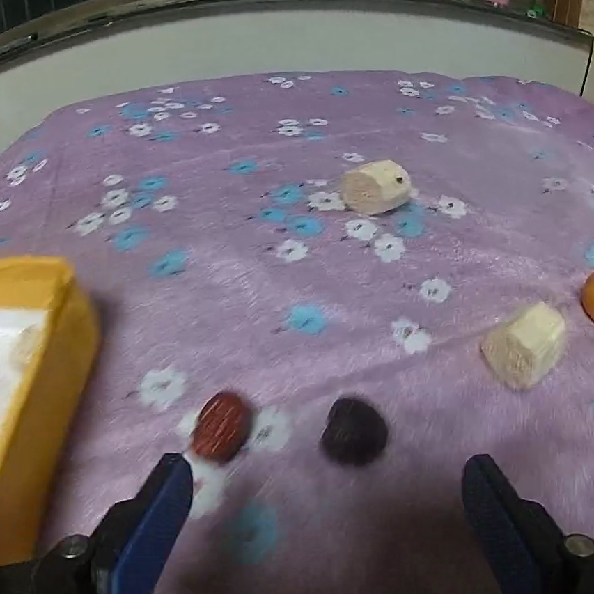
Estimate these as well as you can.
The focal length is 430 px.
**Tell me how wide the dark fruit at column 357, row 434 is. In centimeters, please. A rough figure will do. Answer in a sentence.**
To grasp the dark fruit at column 357, row 434, the gripper must open about 2 centimeters.

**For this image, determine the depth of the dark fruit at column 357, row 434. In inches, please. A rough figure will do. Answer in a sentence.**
Measured from the camera, the dark fruit at column 357, row 434 is 6 inches away.

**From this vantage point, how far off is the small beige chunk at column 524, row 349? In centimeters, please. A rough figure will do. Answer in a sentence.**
The camera is separated from the small beige chunk at column 524, row 349 by 16 centimeters.

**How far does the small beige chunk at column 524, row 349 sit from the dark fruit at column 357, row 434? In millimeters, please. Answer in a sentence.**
The vector from the dark fruit at column 357, row 434 to the small beige chunk at column 524, row 349 has a length of 73 millimeters.

